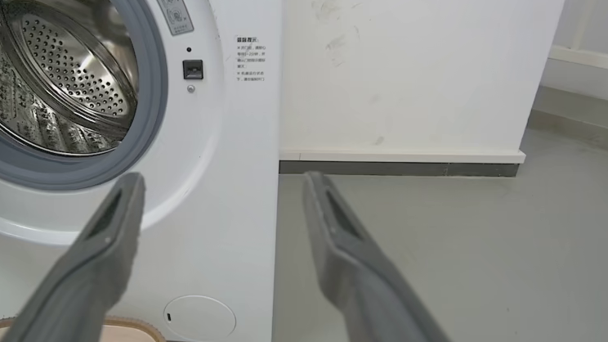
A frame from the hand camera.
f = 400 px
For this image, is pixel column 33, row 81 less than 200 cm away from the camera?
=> Yes
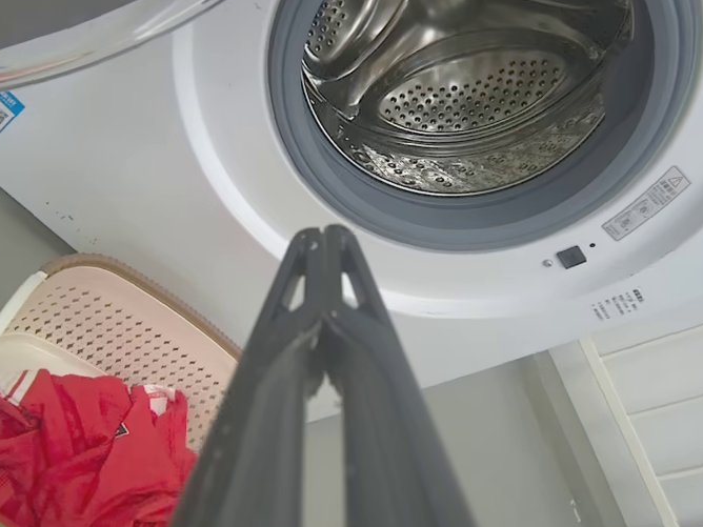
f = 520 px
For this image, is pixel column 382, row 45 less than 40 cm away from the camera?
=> No
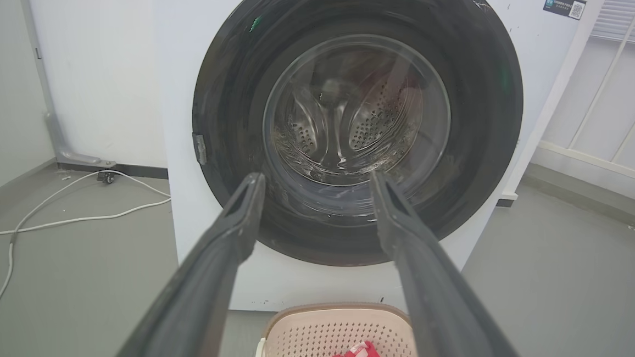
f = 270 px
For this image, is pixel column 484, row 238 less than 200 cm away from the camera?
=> Yes
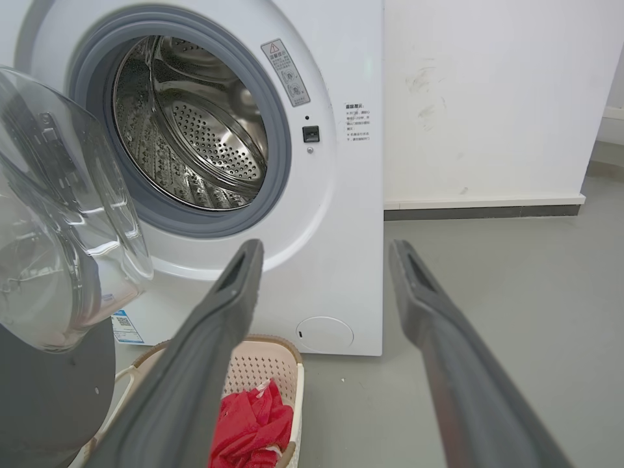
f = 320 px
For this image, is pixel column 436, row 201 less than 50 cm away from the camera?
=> No
